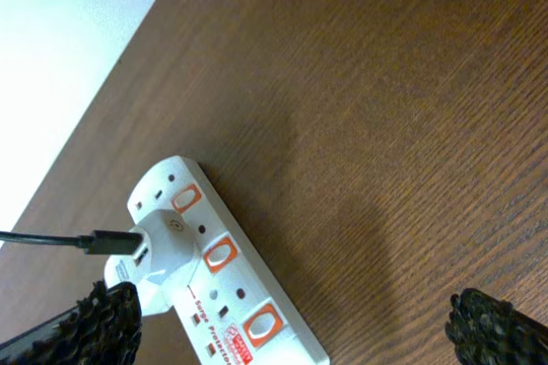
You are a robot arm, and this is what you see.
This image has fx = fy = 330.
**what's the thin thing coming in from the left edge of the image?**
a black cable

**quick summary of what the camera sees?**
A white surge-protector power strip with a charger and black cable plugged in sits on a brown wood-grain surface, with dark textured gripper fingers at the lower edges.

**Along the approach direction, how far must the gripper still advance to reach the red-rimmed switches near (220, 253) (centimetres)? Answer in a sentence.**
The forward offset of the red-rimmed switches near (220, 253) from the gripper's fingertips along the gripper's pointing direction is 10.7 centimeters.

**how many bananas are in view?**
There are no bananas in view.

